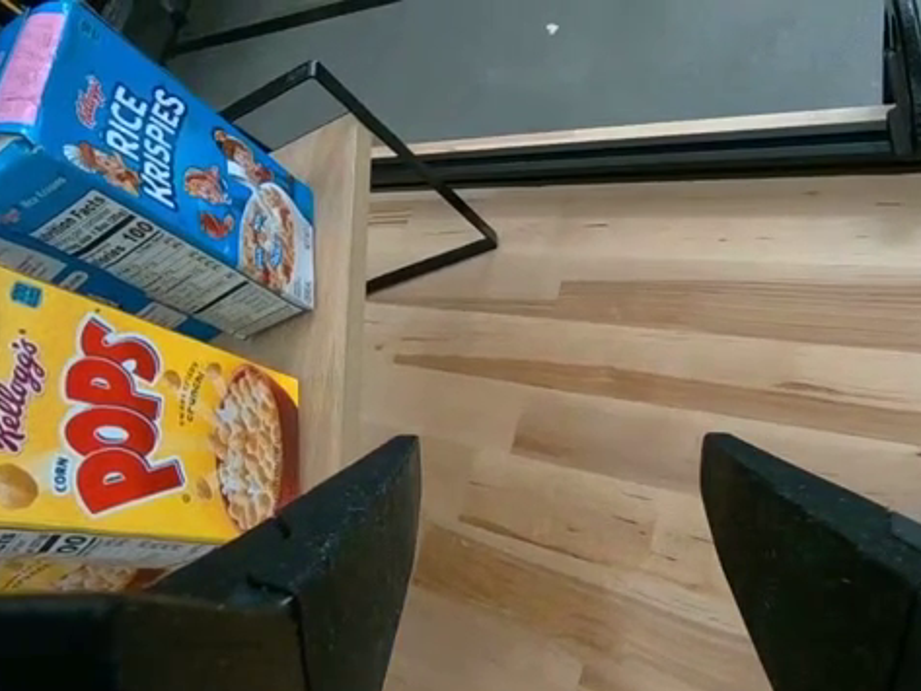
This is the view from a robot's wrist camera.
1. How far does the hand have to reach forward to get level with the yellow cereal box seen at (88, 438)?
Around 6.9 centimetres.
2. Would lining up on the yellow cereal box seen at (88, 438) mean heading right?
No.
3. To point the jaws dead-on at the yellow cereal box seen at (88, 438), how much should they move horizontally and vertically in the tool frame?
Left 13.6 centimetres and down 3.4 centimetres.
